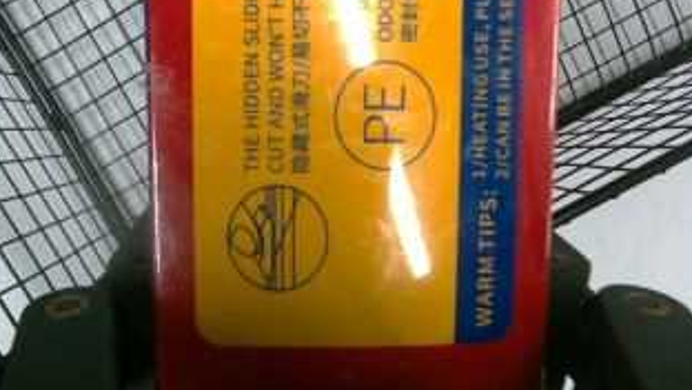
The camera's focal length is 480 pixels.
Prompt: The box @ <353, 178> is how far from pixel <322, 7>? I need it in millimeters. No need to be exact. Return JSON.
Response: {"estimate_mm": 23}

Prompt: Pixel <484, 207> is how far from pixel <522, 211>? I need it in millimeters. No need to be exact. Return JSON.
Response: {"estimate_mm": 5}

Prompt: Pixel <127, 306> is how far from pixel <466, 280>? I need it in millimeters. No need to be exact. Return JSON.
Response: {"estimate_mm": 53}

Prompt: Pixel <291, 240> is how far from pixel <453, 72>? I need it in millimeters. No need to be exact. Return JSON.
Response: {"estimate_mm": 31}

Prompt: Estimate the camera's range to the box @ <353, 178>. I need it in millimeters. No need to be exact. Return JSON.
Response: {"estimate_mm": 65}

Prompt: distance camera pixel <322, 7>
I need it in millimeters. No need to be exact. Return JSON.
Response: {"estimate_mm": 62}

Prompt: Does pixel <453, 72> lie beyond 36 mm of the camera? Return JSON.
Response: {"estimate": true}

